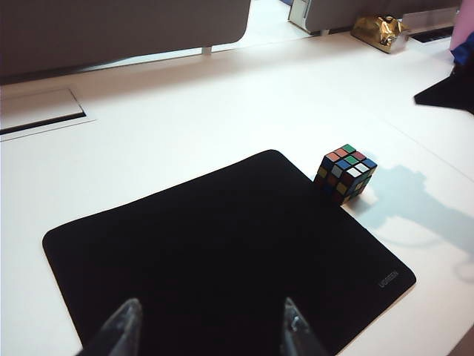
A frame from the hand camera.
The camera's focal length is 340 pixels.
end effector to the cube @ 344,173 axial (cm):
35.2
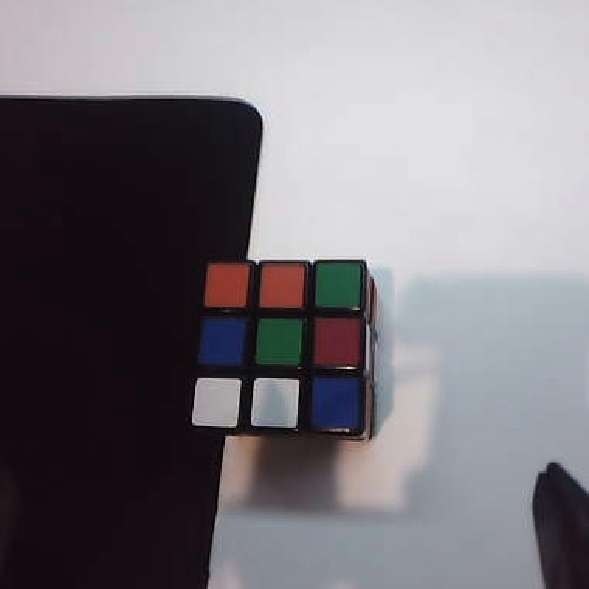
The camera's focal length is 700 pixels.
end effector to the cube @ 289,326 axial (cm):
11.7
